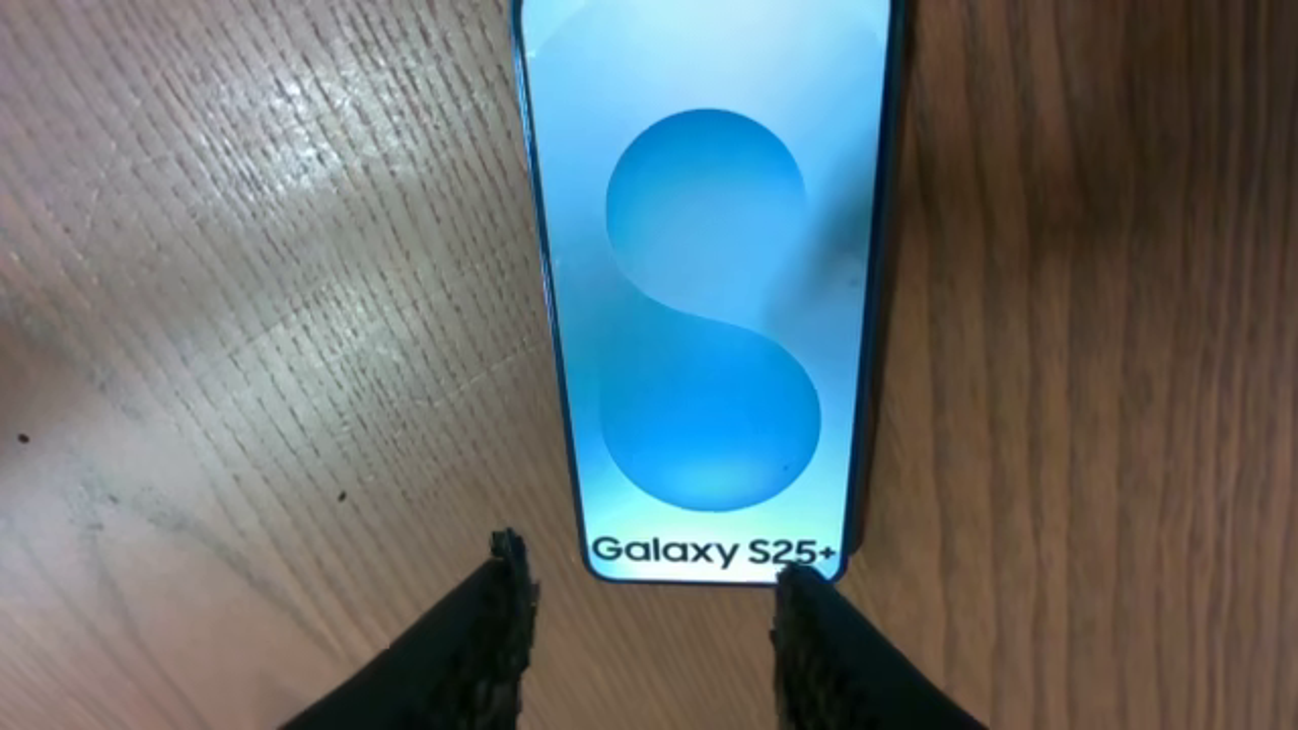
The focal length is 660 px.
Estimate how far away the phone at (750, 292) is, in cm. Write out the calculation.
Real size ≈ 7.6 cm
Edge pixels: (546, 292), (877, 292)
Size in the image = 877 - 546 = 331 px
Distance from the camera = focal length · real size / size in the image = 660 · 7.6 / 331 = 15.2 cm
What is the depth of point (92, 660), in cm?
24.1
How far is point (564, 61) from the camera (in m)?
0.132
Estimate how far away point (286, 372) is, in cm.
17.9
